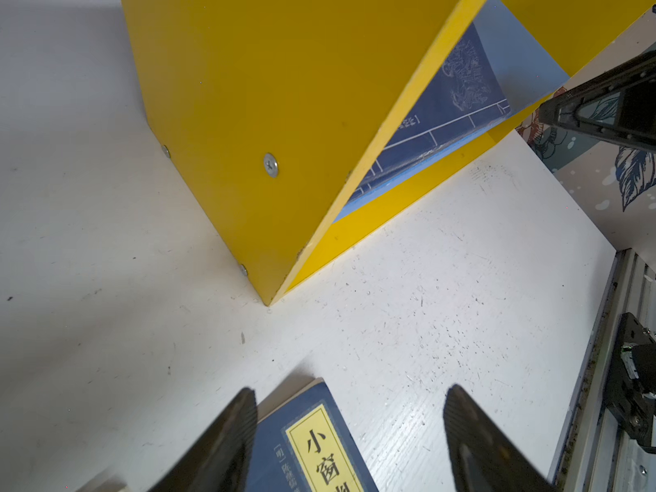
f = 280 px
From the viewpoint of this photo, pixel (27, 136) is 238 millimeters away.
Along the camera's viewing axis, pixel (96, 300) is 210 millimeters out.
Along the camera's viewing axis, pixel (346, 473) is 201 millimeters out.
